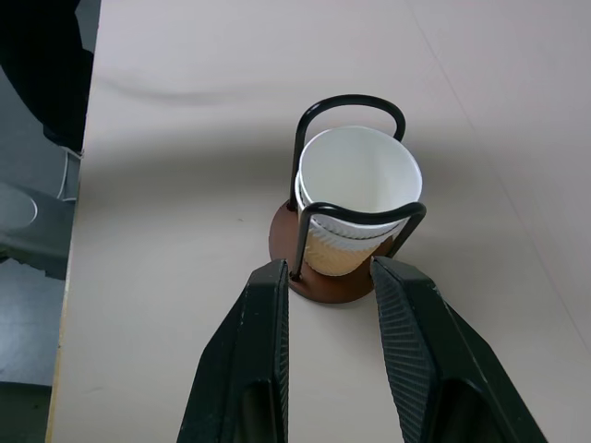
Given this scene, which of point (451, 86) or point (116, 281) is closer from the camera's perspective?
point (116, 281)

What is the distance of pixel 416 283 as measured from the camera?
7.9cm

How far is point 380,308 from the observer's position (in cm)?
9.6

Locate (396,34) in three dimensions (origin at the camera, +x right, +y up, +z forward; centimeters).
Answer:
(12.6, 22.5, 43.1)

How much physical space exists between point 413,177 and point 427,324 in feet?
0.526

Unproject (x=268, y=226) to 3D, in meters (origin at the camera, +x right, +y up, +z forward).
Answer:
(-0.019, -0.004, 0.304)

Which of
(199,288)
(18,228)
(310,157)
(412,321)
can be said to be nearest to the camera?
(412,321)

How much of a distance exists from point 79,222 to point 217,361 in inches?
10.94

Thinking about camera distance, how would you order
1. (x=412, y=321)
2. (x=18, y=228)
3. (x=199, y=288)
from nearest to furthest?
1. (x=412, y=321)
2. (x=199, y=288)
3. (x=18, y=228)

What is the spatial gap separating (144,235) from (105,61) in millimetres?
213

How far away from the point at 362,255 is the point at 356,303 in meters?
0.067

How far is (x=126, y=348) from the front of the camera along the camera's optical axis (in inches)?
10.10

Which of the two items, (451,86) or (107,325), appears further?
(451,86)

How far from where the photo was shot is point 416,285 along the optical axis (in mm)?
79

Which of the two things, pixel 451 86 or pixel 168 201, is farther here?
pixel 451 86

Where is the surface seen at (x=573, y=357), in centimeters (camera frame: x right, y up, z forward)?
(22.6, -10.8, 28.7)

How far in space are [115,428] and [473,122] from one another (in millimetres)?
420

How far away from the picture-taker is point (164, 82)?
14.54 inches

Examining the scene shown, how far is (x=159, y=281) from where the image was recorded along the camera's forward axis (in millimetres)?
277

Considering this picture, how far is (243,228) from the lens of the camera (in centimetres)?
30.2

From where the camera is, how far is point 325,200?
0.213 metres

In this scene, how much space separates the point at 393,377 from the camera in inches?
3.27

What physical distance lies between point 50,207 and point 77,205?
14.8 cm
